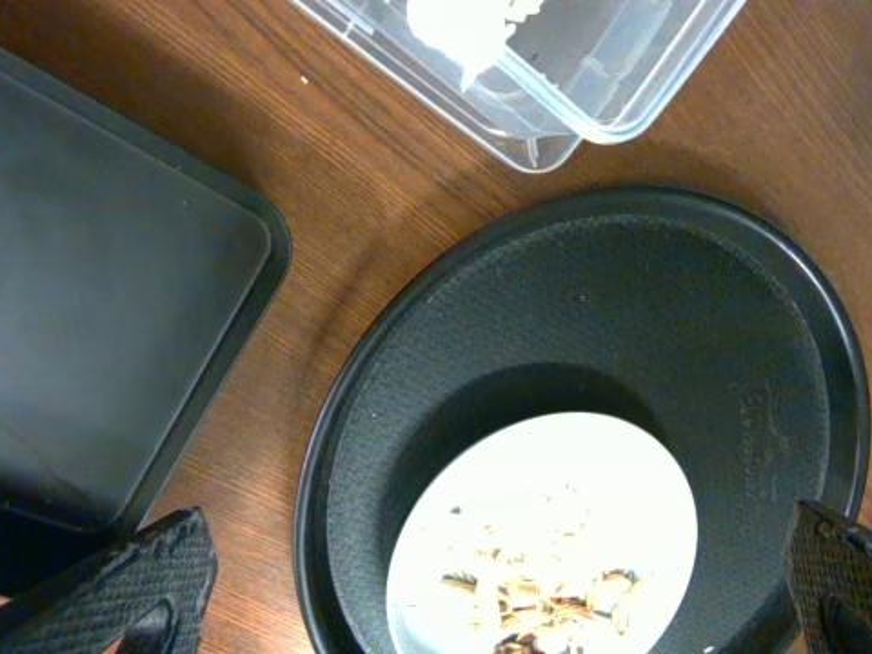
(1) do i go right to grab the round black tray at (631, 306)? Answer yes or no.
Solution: yes
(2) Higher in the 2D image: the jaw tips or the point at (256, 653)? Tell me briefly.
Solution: In the 2D image, the jaw tips appear higher than the point at (256, 653).
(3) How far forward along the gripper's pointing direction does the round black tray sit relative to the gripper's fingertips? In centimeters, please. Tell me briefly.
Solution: Close to 23.8 cm.
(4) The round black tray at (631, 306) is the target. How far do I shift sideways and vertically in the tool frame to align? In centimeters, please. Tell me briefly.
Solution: You'd move 7.2 cm right and 6.5 cm down.
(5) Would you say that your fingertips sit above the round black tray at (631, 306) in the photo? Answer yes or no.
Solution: No.
